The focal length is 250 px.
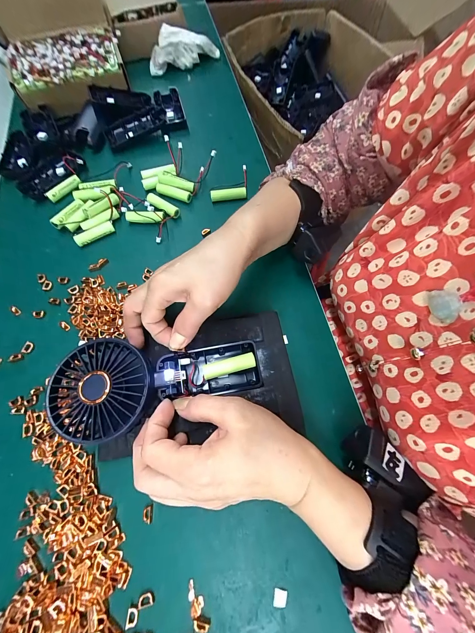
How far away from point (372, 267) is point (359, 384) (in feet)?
0.44

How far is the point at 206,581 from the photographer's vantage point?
20.8 centimetres

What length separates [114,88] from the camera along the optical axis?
41.5 centimetres

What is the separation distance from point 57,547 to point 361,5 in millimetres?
1312

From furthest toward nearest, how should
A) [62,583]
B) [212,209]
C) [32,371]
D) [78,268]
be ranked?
[212,209] > [78,268] > [32,371] > [62,583]

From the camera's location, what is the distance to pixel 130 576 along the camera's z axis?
20.9cm

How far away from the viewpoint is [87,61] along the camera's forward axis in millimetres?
410

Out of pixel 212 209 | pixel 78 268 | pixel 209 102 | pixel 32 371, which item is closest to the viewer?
pixel 32 371

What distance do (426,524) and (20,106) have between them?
2.376 feet

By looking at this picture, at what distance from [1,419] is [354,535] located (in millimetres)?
330

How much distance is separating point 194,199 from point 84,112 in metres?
0.26

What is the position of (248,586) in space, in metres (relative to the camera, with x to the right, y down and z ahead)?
(0.009, 0.220, 0.207)

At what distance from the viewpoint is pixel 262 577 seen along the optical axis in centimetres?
20.9

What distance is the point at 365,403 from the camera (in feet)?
0.94

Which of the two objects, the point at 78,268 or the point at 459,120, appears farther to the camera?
the point at 78,268

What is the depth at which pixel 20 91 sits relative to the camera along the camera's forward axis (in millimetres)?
403

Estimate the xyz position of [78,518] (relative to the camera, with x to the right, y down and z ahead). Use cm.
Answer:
(-13.9, 17.6, 22.1)

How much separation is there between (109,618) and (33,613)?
0.06 meters

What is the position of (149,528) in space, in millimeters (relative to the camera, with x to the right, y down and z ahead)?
(-77, 186, 222)

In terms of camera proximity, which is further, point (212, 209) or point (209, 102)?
point (209, 102)

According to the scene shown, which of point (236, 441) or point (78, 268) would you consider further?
point (78, 268)

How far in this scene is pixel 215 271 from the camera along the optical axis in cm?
20.9

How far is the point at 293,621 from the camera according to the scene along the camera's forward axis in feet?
0.66
